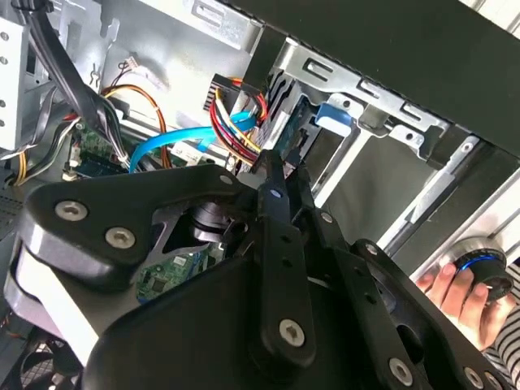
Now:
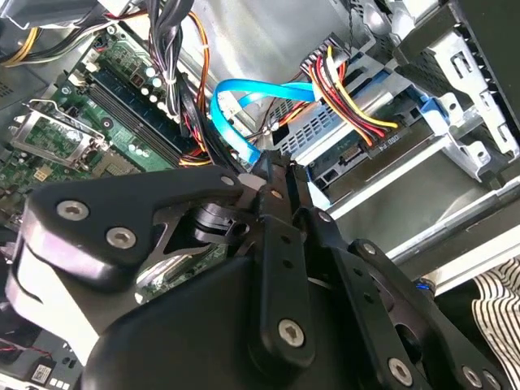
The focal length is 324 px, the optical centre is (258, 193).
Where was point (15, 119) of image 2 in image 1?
hidden
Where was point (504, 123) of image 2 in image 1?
[405, 104]
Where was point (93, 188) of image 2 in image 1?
on the gripper
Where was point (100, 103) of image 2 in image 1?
hidden
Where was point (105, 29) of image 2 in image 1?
[74, 128]
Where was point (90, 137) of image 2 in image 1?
hidden
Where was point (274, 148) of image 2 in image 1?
hidden
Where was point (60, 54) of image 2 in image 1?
[53, 158]
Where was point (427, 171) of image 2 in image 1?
[400, 152]
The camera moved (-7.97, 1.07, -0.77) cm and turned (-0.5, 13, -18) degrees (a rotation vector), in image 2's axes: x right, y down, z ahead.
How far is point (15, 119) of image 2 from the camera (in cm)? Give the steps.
In image 1: hidden, so can't triangulate
Estimated depth ≈ 27.4 cm
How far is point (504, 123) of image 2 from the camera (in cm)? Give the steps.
In image 1: (405, 104)
Lens distortion: small
With the camera's turn undone = (405, 104) rotated by (0.5, -13, 18) degrees = (343, 143)
Parallax in x = 343 − 504 = -161 px
Pixels from centre = 343 − 258 = 85 px
Depth = (focal length × move right − pixels from centre × move ahead) / parallax = (324 × (-7.97) − 85 × (-0.77)) / (-161) = (-2582.28 − (-65.45)) / (-161) = -2516.83 / (-161) = 15.6 cm
